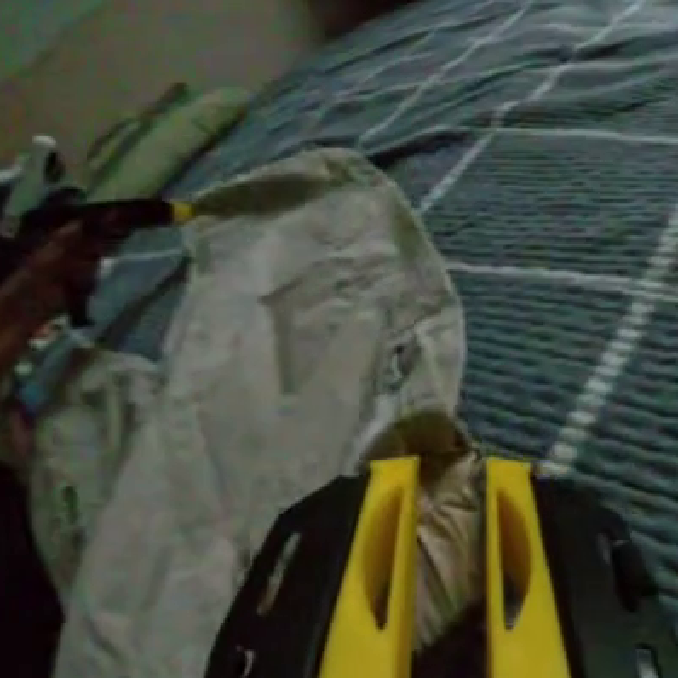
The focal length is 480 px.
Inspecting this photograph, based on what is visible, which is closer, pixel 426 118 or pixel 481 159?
pixel 481 159

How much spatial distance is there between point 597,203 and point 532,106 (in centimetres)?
18.2

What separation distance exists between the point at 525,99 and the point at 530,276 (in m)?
0.261

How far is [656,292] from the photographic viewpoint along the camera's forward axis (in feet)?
0.634

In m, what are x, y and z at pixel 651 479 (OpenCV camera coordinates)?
(0.109, 0.046, 0.138)

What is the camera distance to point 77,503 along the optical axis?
1.185 feet

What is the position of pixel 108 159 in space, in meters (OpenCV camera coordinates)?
(-0.557, -0.440, 1.093)

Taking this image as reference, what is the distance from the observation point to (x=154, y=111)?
115.1 centimetres

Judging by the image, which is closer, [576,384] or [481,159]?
[576,384]

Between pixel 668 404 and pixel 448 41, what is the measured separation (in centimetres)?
75.6

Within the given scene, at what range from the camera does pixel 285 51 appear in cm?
159.6

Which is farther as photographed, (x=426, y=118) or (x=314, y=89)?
(x=314, y=89)

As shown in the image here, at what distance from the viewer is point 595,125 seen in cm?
32.7

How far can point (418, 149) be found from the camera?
1.433ft

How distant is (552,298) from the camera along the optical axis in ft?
0.749

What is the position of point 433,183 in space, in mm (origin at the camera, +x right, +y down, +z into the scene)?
(69, -126, 378)

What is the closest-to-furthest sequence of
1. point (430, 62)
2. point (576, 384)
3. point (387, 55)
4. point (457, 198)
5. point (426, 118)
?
point (576, 384) < point (457, 198) < point (426, 118) < point (430, 62) < point (387, 55)

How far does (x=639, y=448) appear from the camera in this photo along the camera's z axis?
0.487ft

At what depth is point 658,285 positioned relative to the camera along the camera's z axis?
0.641 feet

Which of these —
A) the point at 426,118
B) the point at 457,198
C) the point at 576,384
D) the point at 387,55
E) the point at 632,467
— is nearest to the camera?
the point at 632,467

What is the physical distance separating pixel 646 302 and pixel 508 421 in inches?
3.46

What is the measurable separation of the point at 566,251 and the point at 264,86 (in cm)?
156.4

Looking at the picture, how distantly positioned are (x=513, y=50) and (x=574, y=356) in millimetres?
520
